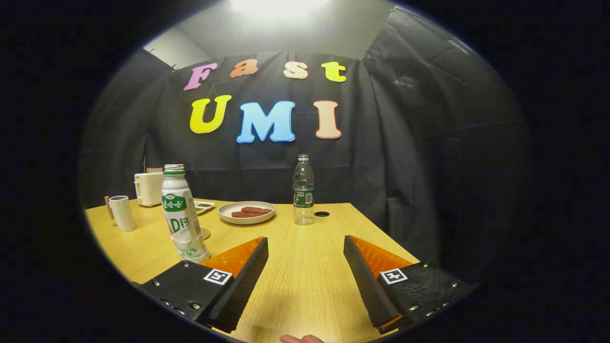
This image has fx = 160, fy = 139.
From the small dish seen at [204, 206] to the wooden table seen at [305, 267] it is 49 cm.
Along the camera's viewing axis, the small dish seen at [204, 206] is 51 cm out.
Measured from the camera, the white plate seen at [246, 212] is 49 cm away.
